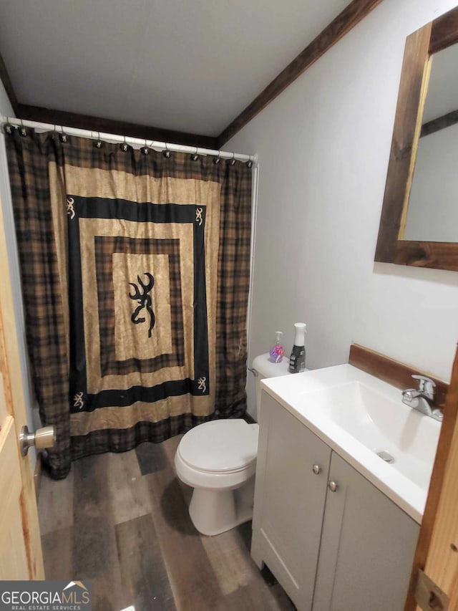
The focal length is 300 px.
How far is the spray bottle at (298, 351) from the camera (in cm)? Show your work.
Endpoints: (299, 322), (296, 373)
Physical size ≈ 24.3 cm
Size in pixels = √((299 - 296)² + (373 - 322)²) = 51 px
Depth = focal length × physical size / size in pixels = 300 × 24.3 / 51 = 142.9 cm
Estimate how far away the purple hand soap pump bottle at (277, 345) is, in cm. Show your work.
Endpoints: (280, 331), (274, 363)
Physical size ≈ 17.3 cm
Size in pixels = √((280 - 274)² + (363 - 331)²) = 33 px
Depth = focal length × physical size / size in pixels = 300 × 17.3 / 33 = 157.3 cm
